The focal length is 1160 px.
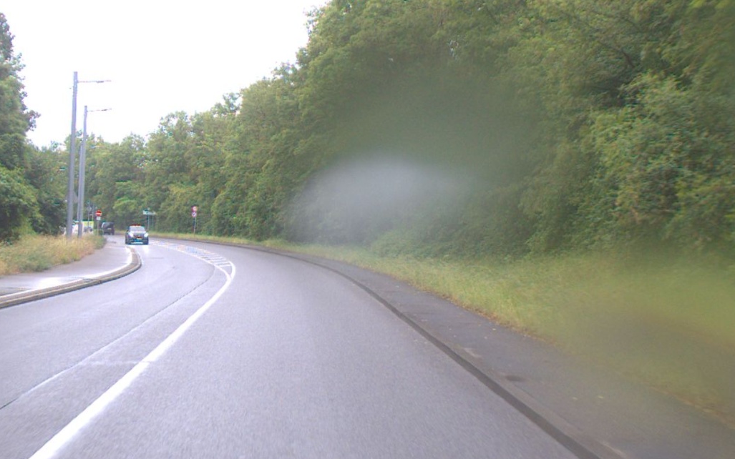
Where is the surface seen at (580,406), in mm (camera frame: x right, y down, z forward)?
(1746, 1393, 9633)

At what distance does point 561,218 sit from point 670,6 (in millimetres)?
9523

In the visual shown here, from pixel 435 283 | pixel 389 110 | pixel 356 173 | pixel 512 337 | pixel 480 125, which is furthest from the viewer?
pixel 356 173

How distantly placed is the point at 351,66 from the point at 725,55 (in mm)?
37462

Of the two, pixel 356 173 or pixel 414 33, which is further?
pixel 356 173

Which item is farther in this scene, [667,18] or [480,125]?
[480,125]

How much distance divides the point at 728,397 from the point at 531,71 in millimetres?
21067

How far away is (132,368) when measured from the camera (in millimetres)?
12924

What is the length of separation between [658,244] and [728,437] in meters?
16.4

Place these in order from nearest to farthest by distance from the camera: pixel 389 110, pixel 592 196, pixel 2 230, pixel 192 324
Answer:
pixel 192 324
pixel 592 196
pixel 2 230
pixel 389 110

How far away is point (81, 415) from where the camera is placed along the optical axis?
9.51 metres

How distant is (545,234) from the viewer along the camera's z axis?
104 ft

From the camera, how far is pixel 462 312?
20162 millimetres

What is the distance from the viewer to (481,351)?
14207 mm

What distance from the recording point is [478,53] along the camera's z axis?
41074 millimetres

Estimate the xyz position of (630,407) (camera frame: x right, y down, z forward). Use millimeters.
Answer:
(2162, 1402, 9642)

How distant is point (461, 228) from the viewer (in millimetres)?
45795

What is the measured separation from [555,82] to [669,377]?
19385 millimetres

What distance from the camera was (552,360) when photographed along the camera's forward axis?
1309 cm

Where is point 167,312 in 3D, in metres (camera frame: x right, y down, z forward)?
(-3.77, 1.50, 21.64)

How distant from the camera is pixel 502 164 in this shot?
115 ft

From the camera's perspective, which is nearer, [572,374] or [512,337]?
[572,374]

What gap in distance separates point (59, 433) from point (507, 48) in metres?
31.3
